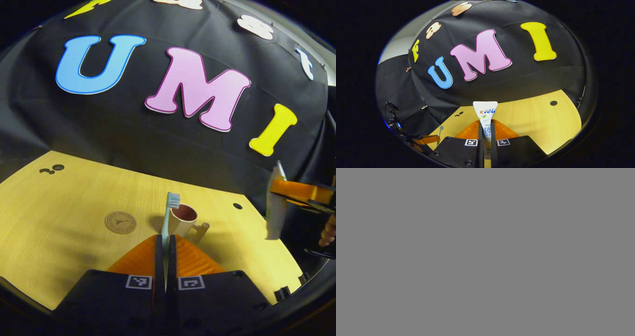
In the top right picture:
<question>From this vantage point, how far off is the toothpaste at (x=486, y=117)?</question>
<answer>12.6 cm</answer>
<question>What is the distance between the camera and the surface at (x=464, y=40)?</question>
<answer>40.4 cm</answer>
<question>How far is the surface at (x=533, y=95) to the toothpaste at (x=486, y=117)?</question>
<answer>52.1 cm</answer>
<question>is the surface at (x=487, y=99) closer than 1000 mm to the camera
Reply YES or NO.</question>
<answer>YES</answer>
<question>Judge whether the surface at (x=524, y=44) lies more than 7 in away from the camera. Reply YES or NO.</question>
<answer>YES</answer>
